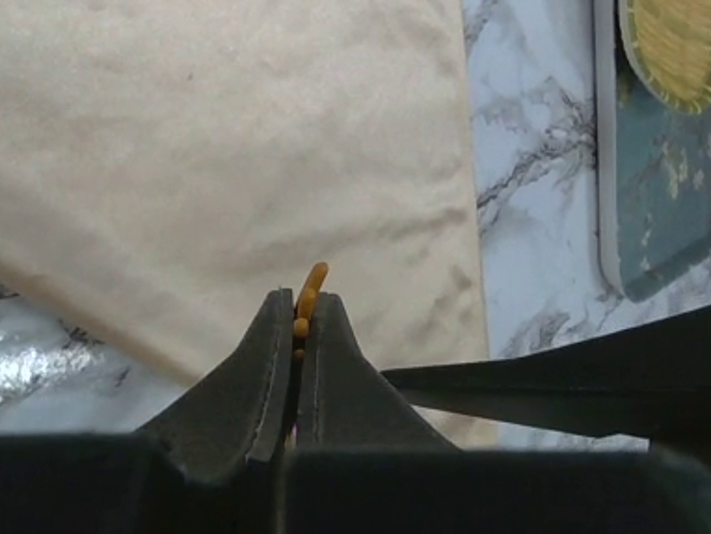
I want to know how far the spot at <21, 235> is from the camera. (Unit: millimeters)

About 231 mm

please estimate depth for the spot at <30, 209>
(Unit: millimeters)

About 233 mm

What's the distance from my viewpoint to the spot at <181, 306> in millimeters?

About 279 mm

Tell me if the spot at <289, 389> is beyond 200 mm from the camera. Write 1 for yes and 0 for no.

0

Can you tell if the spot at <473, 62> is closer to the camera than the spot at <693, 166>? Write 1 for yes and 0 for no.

1

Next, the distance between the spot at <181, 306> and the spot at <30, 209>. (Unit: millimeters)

About 69 mm

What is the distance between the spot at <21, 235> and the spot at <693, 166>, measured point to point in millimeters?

About 575 mm

